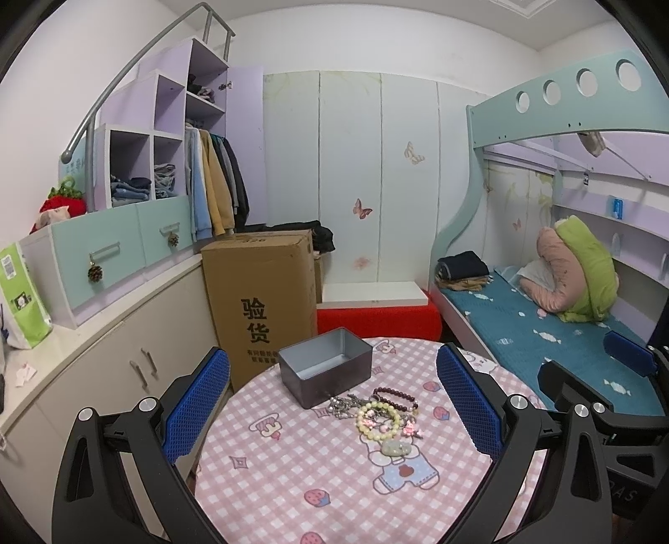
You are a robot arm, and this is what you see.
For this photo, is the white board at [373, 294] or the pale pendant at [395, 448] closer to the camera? pale pendant
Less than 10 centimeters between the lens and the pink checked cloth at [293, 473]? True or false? False
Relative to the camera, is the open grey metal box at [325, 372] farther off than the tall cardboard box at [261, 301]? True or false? False
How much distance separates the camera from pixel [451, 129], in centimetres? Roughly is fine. 139
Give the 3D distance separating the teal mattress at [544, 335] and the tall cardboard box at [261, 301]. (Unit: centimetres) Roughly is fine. 136
